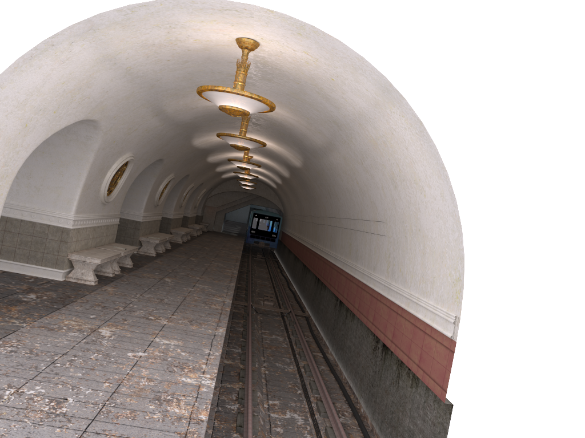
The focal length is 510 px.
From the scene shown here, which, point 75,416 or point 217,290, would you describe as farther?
point 217,290

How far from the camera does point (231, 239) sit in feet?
99.3

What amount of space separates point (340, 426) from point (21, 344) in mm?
4245

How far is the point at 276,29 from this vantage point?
18.8 ft

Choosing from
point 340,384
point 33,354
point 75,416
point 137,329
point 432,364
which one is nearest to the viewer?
point 75,416

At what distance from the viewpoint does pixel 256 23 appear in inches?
224

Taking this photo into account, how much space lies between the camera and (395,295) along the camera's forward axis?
7739mm

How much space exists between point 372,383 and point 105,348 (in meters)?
4.48

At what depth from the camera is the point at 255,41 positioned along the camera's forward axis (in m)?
6.27

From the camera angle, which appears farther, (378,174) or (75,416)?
(378,174)

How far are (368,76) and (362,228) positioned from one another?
505cm

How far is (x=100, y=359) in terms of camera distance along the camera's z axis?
5590 mm

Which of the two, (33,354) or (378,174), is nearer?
(33,354)

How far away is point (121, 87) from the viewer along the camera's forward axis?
741cm

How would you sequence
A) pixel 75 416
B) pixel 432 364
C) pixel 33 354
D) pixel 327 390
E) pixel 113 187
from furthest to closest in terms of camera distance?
pixel 113 187, pixel 327 390, pixel 432 364, pixel 33 354, pixel 75 416

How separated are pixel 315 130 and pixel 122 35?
185 inches

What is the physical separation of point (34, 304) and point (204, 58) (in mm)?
4306

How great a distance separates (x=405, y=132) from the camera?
596cm

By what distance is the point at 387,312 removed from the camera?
26.4 feet

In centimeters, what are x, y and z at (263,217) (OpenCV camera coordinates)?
(-198, -14, 3469)

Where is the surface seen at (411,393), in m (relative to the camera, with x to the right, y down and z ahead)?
(1.56, 2.31, 6.68)

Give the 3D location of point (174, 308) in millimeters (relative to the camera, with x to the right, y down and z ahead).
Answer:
(-2048, 1562, 8795)

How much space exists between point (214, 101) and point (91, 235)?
5.71 m
